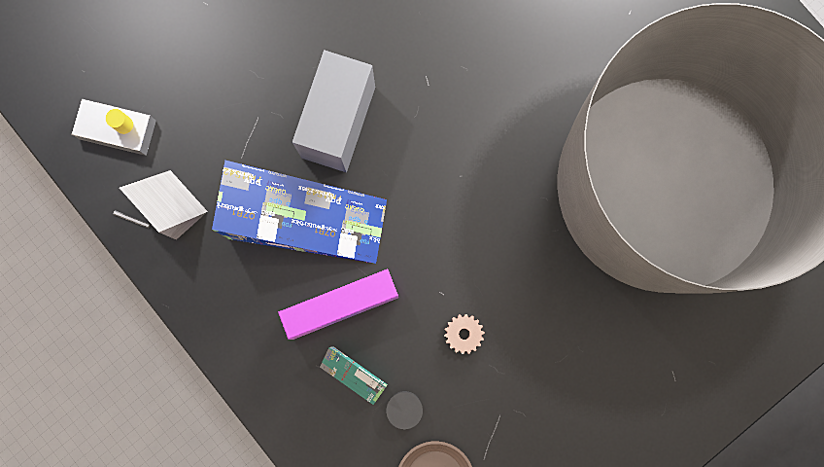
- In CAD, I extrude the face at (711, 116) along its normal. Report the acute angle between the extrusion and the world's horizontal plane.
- 90 deg
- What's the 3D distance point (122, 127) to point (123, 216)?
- 9.3 centimeters
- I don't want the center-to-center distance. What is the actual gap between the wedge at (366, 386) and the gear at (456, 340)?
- 7.3 centimeters
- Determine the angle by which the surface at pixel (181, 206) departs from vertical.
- 33 deg
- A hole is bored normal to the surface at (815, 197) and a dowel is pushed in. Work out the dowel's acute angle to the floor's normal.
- 87 deg
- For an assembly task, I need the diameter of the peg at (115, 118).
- 1.9 centimeters
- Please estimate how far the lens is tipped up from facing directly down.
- 7 deg
